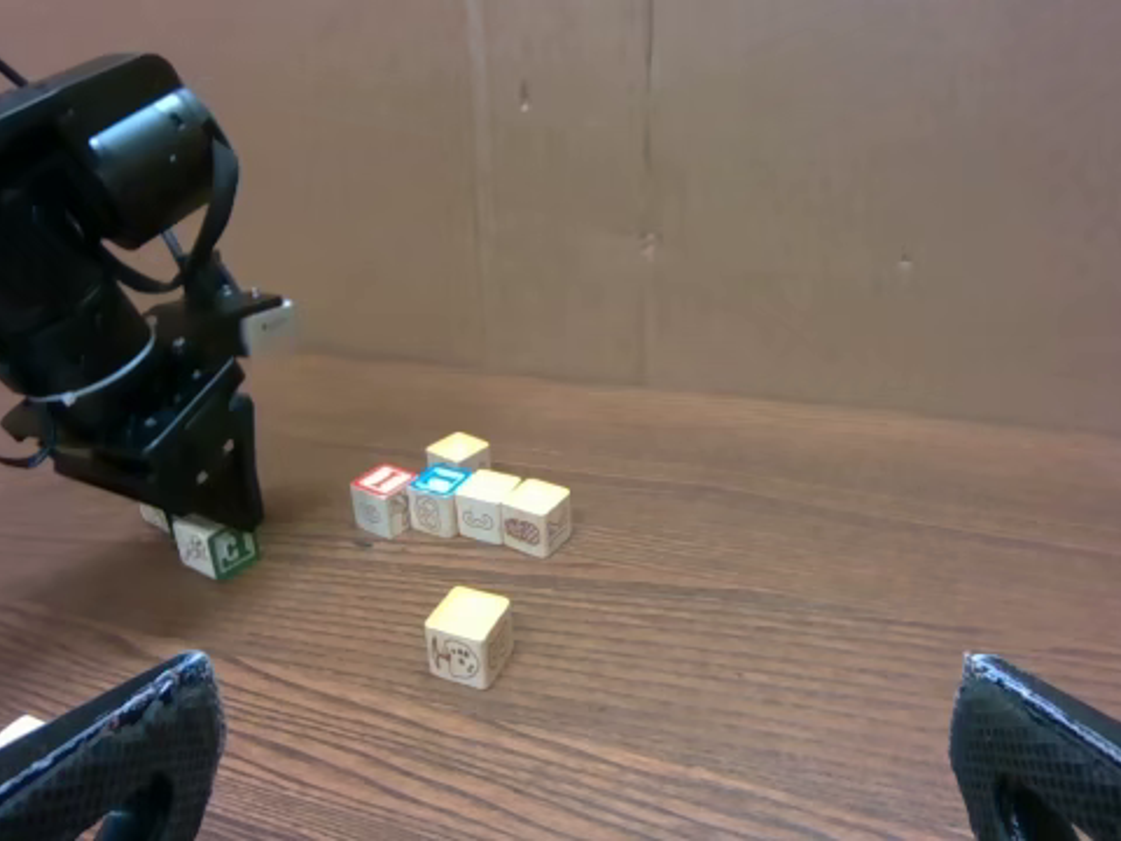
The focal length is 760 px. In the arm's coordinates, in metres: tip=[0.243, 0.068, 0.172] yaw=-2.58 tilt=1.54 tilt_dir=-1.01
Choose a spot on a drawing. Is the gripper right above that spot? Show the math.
Drawing: at (519, 526)
Where the gripper would land: below the picture
Error right in the picture ≈ -0.041 m
Error up in the picture ≈ 0.290 m
Picture right, in the arm's axes = (cos(yaw), sin(yaw)) = (cos(-2.58), sin(-2.58)) = (-0.846, -0.533)
Picture up, in the arm's axes = (-sin(yaw), cos(yaw)) = (0.533, -0.846)
Move = error right × picture right + error up × picture up = -0.041 × (-0.846, -0.533) + 0.290 × (0.533, -0.846) = (0.189, -0.223) m
Goal = tip + move = (0.243, 0.068) + (0.189, -0.223) = (0.432, -0.155) m
Length of the move = √(0.189² + (-0.223)²) = 0.292 m
Lined up (within 0.02 m)? 0.292 ≥ 0.02, so no
